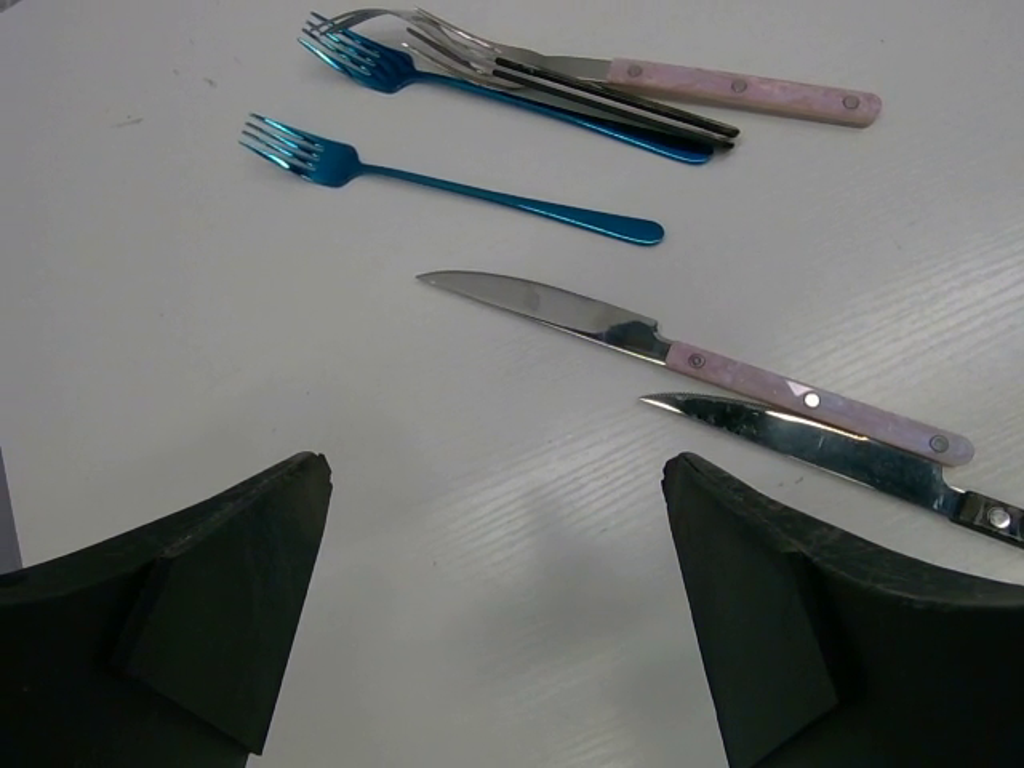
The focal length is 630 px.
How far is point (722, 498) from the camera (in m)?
0.108
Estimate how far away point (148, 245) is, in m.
0.336
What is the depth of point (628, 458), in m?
0.258
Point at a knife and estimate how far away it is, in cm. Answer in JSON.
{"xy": [620, 328], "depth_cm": 26.7}
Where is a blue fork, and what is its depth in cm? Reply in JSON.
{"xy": [325, 160], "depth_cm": 31.4}
